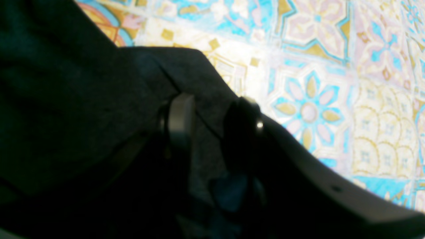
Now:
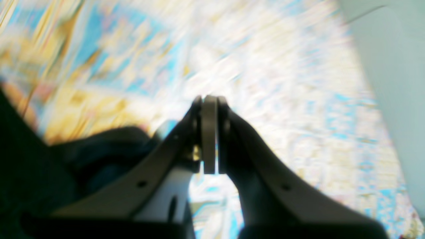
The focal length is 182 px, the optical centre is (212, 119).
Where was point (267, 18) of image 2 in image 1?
out of view
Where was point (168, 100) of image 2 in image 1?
[266, 41]
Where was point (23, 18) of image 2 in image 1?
out of view
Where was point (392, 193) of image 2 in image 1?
out of view
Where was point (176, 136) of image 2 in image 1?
on the gripper
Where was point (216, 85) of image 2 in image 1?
[321, 28]
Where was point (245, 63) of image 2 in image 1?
[354, 3]
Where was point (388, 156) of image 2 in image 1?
out of view
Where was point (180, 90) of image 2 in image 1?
[280, 31]
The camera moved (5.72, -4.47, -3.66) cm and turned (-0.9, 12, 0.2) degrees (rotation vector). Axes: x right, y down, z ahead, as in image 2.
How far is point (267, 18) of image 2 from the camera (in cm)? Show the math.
Same point in image 1: out of view, so can't triangulate
Depth: about 26.7 cm
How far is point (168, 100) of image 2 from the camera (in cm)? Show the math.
Same point in image 1: (266, 41)
Lens distortion: small
Without the rotation = (266, 41) rotated by (0.9, -12, -0.2) degrees = (226, 41)
Shift in y = 41 - 100 = -59 px
Pixels from centre = 41 - 119 = -78 px
Depth = (focal length * move down - pixels from centre * move ahead) / shift = (182 * (-4.47) - (-78) * (-3.66)) / (-59) = (-813.54 - 285.48) / (-59) = -1099.02 / (-59) = 18.6 cm
